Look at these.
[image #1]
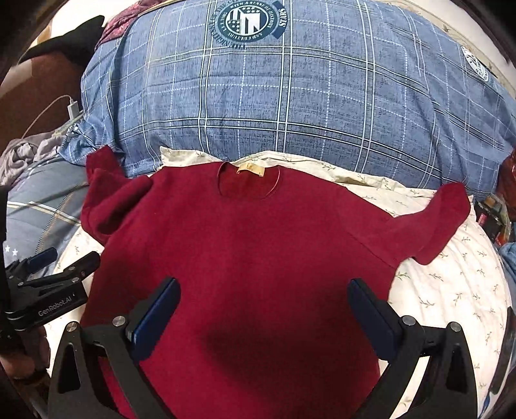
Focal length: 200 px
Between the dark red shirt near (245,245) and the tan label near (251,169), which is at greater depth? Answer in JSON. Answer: {"result": "tan label"}
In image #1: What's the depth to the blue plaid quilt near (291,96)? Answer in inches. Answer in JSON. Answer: {"result_in": 11.5}
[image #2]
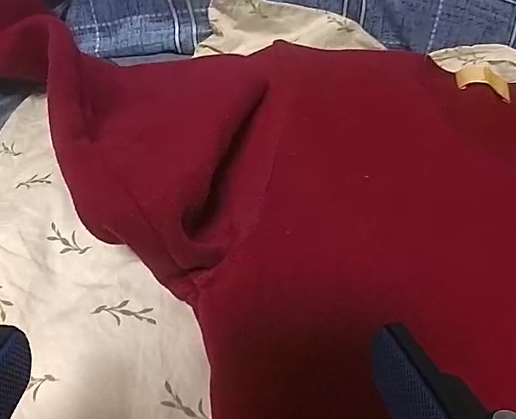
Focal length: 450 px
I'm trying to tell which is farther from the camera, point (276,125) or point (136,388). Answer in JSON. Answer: {"result": "point (276,125)"}
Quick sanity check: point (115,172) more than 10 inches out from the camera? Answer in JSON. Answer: {"result": false}
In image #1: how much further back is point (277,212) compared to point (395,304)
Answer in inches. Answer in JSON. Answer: {"result_in": 3.6}
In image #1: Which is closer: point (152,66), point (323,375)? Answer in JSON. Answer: {"result": "point (323,375)"}
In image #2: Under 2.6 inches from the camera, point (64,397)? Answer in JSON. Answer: {"result": false}
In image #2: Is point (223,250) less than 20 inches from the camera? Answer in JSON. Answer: {"result": true}
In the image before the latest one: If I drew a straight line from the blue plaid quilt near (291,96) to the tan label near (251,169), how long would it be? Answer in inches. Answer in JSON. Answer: {"result_in": 5.8}
